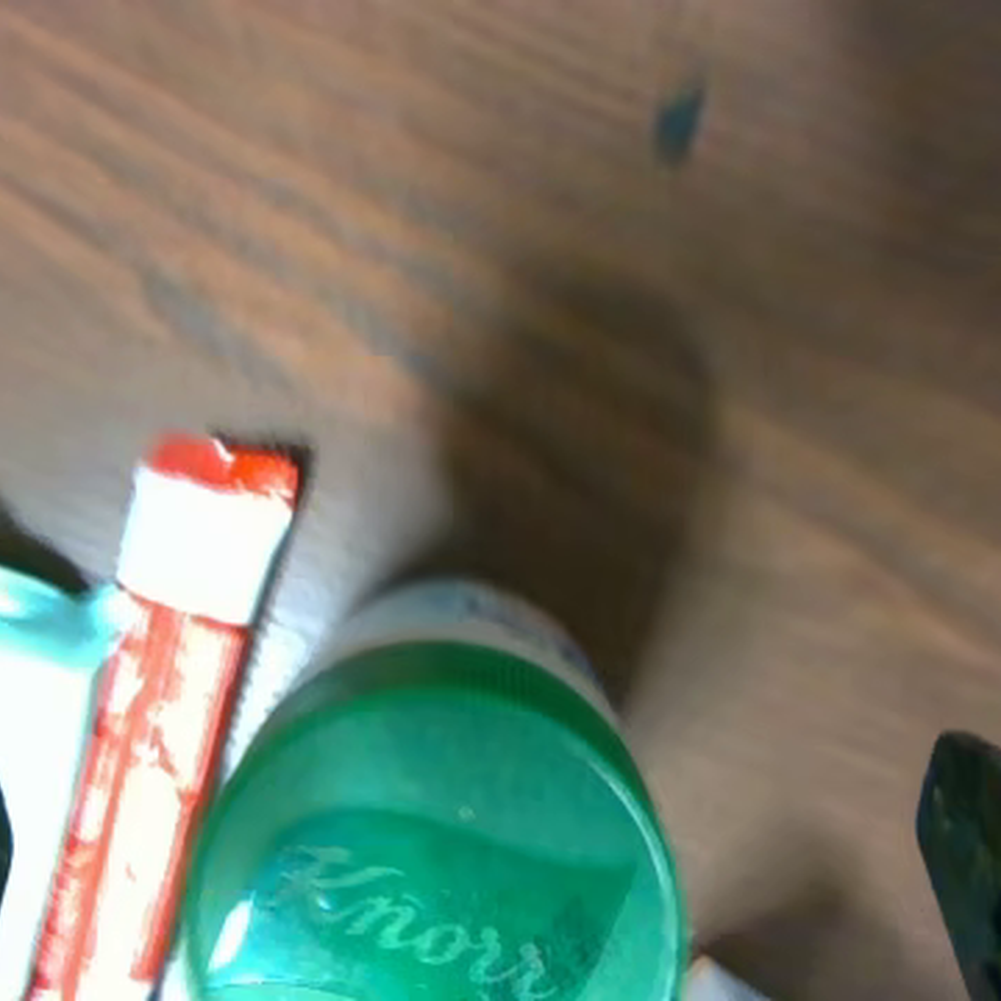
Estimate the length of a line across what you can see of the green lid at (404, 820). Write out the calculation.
True size ≈ 5.7 cm
Opposite edges: (209, 820), (654, 820)
Size in pixels = 654 − 209 = 445 px
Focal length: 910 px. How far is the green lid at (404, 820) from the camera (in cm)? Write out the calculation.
Distance = focal length × true size ÷ size in pixels = 910 × 5.7 ÷ 445 = 11.7 cm
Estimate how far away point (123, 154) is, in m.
0.194
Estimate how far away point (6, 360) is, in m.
0.198
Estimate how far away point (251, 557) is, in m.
0.190
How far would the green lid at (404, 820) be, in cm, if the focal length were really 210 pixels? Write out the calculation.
Distance = focal length × true size ÷ size in pixels = 210 × 5.7 ÷ 445 = 2.7 cm
